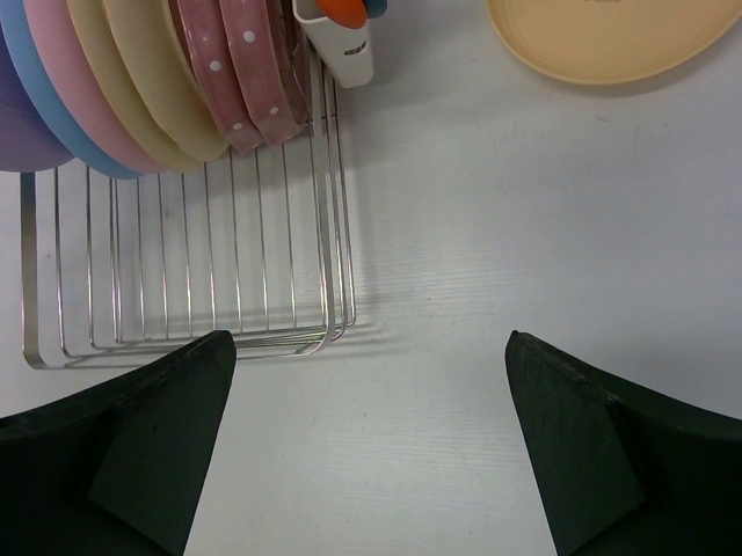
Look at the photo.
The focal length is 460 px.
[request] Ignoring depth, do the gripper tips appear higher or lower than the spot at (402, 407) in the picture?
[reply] Higher
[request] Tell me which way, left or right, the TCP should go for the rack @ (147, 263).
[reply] Left
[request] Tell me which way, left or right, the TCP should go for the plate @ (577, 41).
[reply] Right
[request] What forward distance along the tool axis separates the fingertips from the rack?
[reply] 25.9 centimeters
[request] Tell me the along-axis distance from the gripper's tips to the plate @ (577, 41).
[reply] 30.9 centimeters
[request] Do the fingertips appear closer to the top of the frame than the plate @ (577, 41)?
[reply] No
